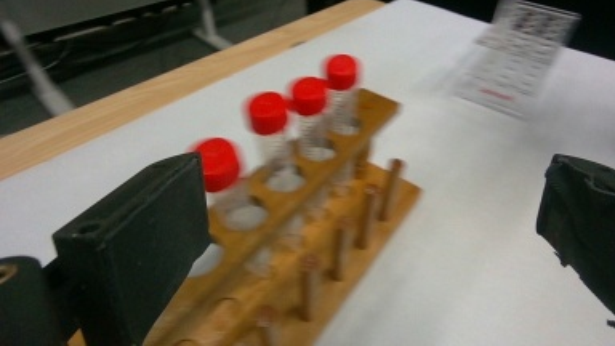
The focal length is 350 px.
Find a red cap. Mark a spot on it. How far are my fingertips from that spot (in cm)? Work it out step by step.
Where the fingertips would meet: pixel (369, 177), depth ≈ 11.4 cm
Red cap: pixel (268, 106), depth ≈ 16.0 cm
Forward = object depth - fingertip depth = 16.0 - 11.4 = 4.6 cm
Right of the fingertips ≈ -4.2 cm
Down from the fingertips ≈ -2.9 cm
Distance = √(forward² + right² + down²) = √(4.6² + (-4.2)² + (-2.9)²) = 6.9 cm
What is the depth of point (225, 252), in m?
0.157
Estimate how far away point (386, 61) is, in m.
0.474
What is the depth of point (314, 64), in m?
0.457
